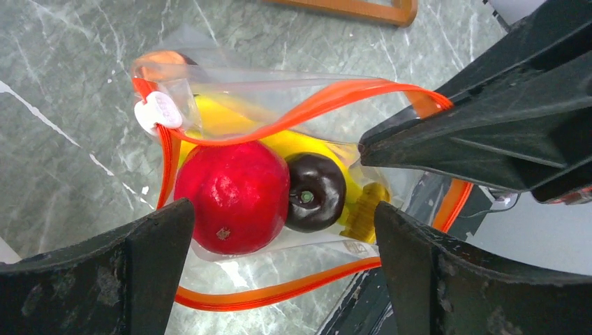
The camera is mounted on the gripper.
Range to the red fruit located at (x=231, y=196)?
=> 154mm
Is the gripper going to be short of the dark round fruit located at (x=315, y=201) even after moving 10mm in the direction it points? Reply YES or NO.
=> YES
Current distance from fingertips to the zipper located at (x=306, y=112)?
=> 54mm
can u tell if the dark round fruit located at (x=315, y=201) is left or right of gripper
=> right
how far is the red fruit located at (x=231, y=196) off the gripper centerline, left or right?
=> 27mm left
